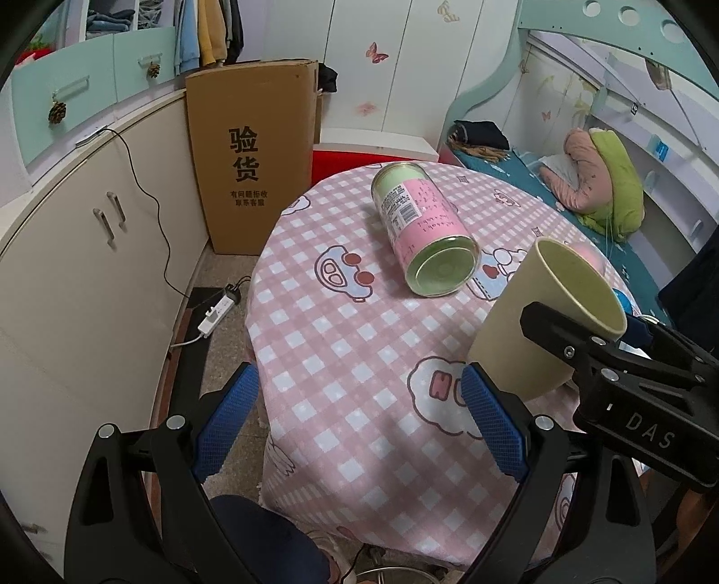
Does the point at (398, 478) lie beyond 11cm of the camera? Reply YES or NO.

YES

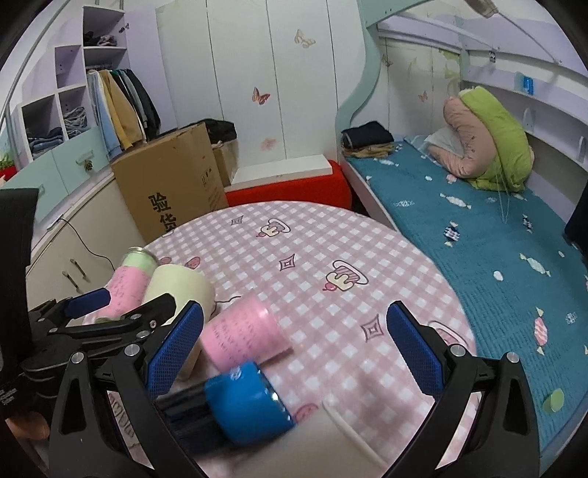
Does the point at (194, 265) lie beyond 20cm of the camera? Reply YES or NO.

YES

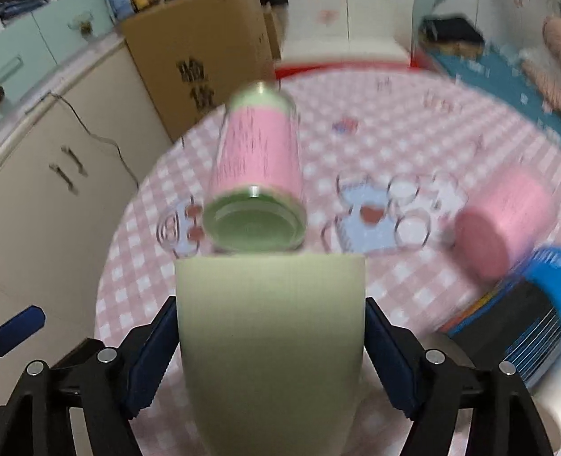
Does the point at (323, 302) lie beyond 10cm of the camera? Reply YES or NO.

NO

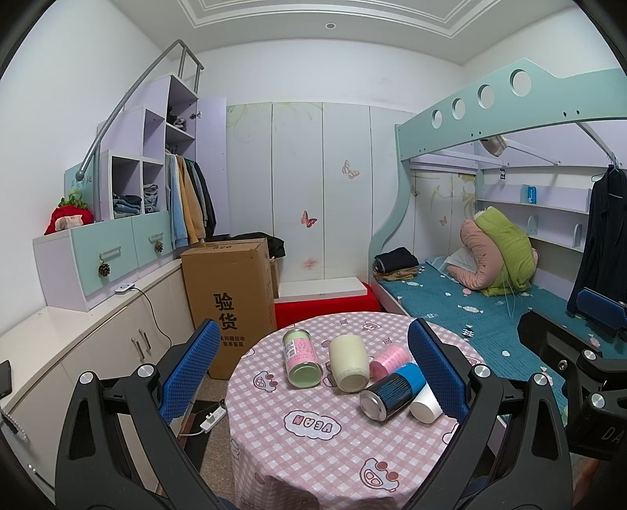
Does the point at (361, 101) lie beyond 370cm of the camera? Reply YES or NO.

NO

